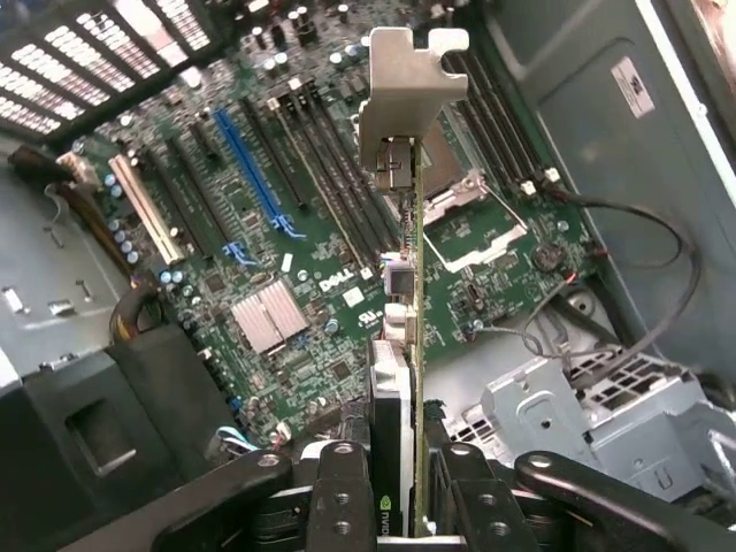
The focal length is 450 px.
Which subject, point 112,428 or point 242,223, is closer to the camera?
point 112,428

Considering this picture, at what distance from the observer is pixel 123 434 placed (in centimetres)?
22.4

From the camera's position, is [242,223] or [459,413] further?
[459,413]

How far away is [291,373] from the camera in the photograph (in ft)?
1.157

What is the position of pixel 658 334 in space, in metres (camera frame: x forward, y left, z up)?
(0.273, -0.177, -0.032)

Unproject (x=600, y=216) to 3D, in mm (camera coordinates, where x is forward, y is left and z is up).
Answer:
(333, -173, 48)

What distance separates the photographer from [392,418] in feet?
0.412

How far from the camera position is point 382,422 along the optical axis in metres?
0.126

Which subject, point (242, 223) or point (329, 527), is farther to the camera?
point (242, 223)

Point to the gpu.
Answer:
(401, 345)

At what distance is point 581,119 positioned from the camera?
0.296 metres

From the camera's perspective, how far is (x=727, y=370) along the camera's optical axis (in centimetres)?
28.9

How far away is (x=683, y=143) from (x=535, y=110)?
0.135 m

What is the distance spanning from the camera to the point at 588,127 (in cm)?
29.4

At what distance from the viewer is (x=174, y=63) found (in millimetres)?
326

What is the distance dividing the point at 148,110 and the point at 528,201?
29.7cm

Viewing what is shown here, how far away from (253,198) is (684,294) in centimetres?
29.5

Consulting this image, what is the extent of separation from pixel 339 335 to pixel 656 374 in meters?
0.221
